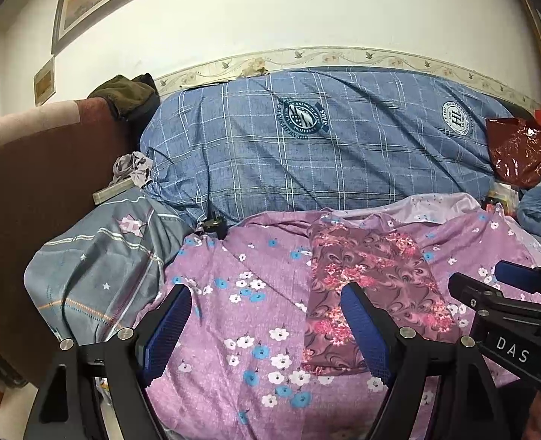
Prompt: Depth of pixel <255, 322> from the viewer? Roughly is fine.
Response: 34 cm

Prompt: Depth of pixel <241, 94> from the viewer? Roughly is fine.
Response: 64 cm

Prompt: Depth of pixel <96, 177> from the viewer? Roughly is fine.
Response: 60 cm

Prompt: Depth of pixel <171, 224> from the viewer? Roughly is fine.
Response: 59 cm

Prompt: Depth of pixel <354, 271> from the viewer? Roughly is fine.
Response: 37 cm

